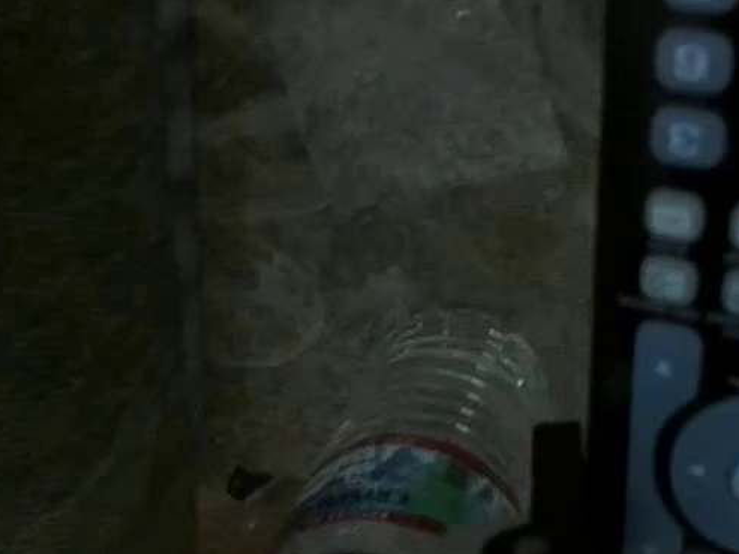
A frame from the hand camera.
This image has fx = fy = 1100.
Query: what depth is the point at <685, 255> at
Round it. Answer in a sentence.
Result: The camera's distance to the point at <685, 255> comes out to 12 centimetres.
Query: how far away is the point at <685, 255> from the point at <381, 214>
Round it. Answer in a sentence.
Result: Measured point to point, the point at <381, 214> and the point at <685, 255> are 25 centimetres apart.
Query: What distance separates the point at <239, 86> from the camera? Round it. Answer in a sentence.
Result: The z-distance from the camera to the point at <239, 86> is 36 centimetres.
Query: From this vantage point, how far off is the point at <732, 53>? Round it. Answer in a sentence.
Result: The point at <732, 53> lies at roughly 11 centimetres from the camera.
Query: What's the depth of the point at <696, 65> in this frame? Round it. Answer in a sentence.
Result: The camera sees the point at <696, 65> at a depth of 11 centimetres.
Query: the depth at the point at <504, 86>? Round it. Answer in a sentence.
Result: The camera sees the point at <504, 86> at a depth of 34 centimetres.
